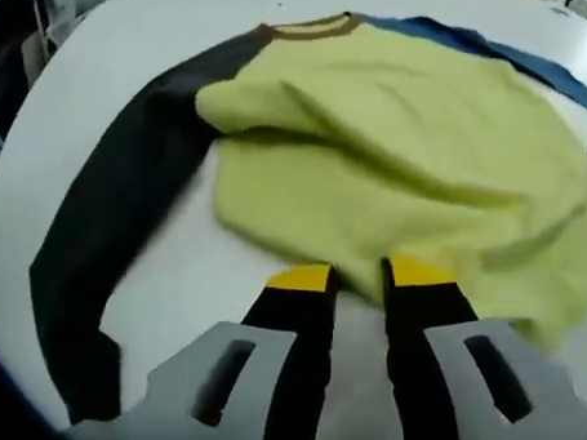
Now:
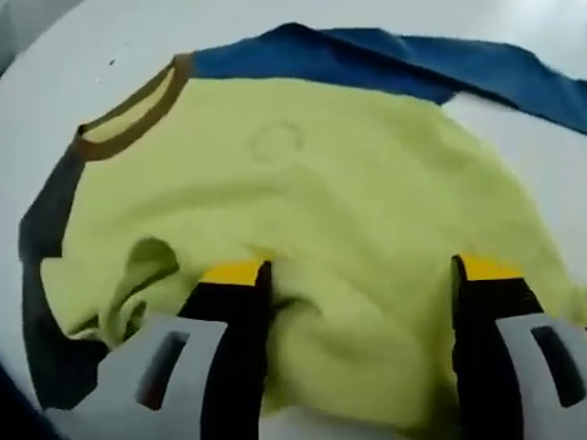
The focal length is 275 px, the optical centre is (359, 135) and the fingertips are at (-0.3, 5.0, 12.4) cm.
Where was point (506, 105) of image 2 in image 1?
[547, 85]
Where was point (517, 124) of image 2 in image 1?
[554, 96]
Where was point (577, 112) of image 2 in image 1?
out of view
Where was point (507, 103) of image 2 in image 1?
[548, 84]
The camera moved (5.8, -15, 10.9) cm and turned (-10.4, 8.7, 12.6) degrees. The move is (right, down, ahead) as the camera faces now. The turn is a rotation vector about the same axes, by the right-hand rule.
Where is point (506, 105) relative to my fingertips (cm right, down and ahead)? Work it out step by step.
Same point in image 1: (547, 85)
Lens distortion: too large to triangulate
Depth by eye ~ 21.3 cm
Right of the camera ~ 12.8 cm
Down from the camera ~ -2.6 cm
From the fingertips = (right, down, depth) - fingertips = (12.8, -2.6, 21.3) - (-0.3, 5.0, 12.4) = (13.1, -7.6, 8.9) cm
If I closed now, would that point be between the fingertips? no
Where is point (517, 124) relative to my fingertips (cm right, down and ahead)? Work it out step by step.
Same point in image 1: (554, 96)
Lens distortion: too large to triangulate
Depth by eye ~ 20.0 cm
Right of the camera ~ 13.1 cm
Down from the camera ~ -0.9 cm
From the fingertips = (right, down, depth) - fingertips = (13.1, -0.9, 20.0) - (-0.3, 5.0, 12.4) = (13.4, -5.9, 7.6) cm
If I closed now, would that point be between the fingertips? no
